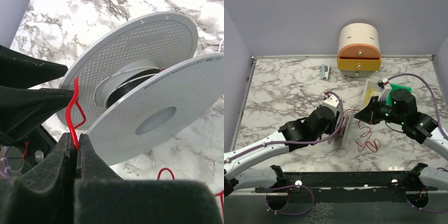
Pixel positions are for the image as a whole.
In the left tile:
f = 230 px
- distance from camera to the surface at x=223, y=99: 330 mm
- the surface at x=4, y=4 or the surface at x=184, y=67 nearer camera: the surface at x=184, y=67
- camera-to-surface at x=168, y=155 distance: 362 mm
- est. distance the surface at x=4, y=4 to the surface at x=8, y=19: 43 mm
